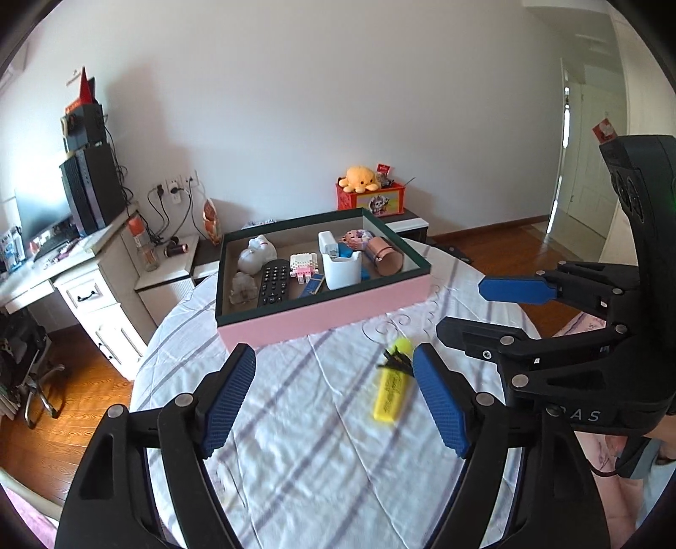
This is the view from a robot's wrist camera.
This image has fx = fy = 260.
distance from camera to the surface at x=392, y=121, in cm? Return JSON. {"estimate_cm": 128.6}
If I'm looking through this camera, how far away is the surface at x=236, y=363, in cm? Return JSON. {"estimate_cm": 9.7}
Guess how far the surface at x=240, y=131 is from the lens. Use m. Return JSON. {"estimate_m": 1.081}
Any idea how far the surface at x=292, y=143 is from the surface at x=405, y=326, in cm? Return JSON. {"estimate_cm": 119.7}
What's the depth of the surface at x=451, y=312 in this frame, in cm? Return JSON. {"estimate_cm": 33.0}
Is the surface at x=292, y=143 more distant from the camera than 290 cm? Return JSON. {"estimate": false}
